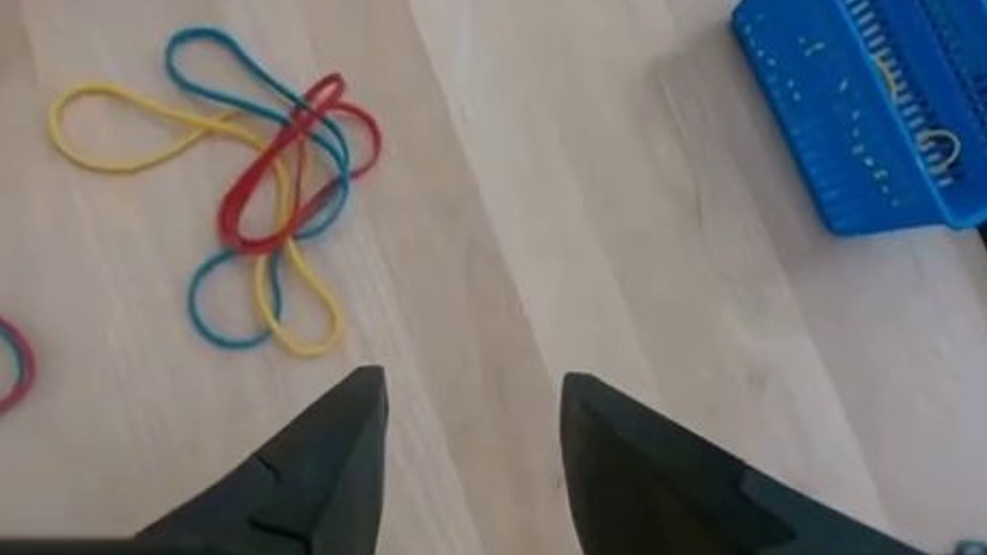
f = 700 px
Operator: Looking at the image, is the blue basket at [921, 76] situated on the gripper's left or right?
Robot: Hmm, right.
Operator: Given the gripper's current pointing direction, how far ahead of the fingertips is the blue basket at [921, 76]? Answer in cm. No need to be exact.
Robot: About 28 cm.
